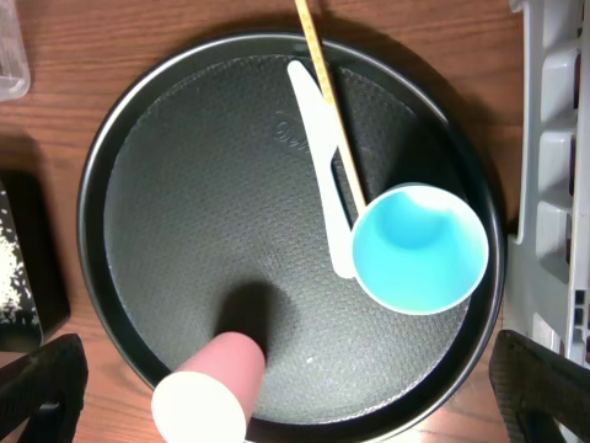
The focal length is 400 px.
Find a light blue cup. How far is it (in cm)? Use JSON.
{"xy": [420, 239], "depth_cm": 29.8}
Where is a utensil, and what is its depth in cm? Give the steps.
Pixel: (314, 110)
Edges: (304, 67), (352, 277)
Apparent size = sqrt((352 - 304)**2 + (277 - 67)**2) = 215 px
True size ~ 16.7 cm
Depth = focal length * true size / apparent size = 400 * 16.7 / 215 = 31.1 cm
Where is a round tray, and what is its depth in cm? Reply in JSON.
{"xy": [202, 240], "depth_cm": 35.7}
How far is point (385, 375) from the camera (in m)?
0.341
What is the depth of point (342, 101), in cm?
30.0
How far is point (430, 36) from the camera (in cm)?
27.8
